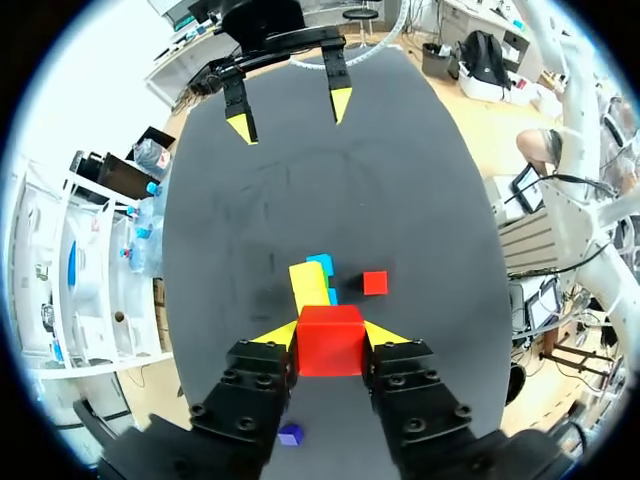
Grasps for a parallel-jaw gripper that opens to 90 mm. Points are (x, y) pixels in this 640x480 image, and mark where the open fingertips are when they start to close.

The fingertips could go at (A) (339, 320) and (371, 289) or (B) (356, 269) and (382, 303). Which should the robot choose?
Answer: B

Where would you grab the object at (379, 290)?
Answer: [[356, 283], [392, 281]]

